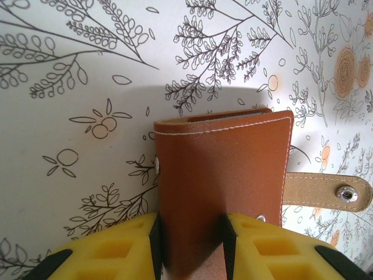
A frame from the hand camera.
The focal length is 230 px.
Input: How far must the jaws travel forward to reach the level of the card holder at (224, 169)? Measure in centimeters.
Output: The card holder at (224, 169) is 0.5 centimeters ahead.
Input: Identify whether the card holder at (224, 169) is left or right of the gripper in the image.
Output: Right, no doubt.
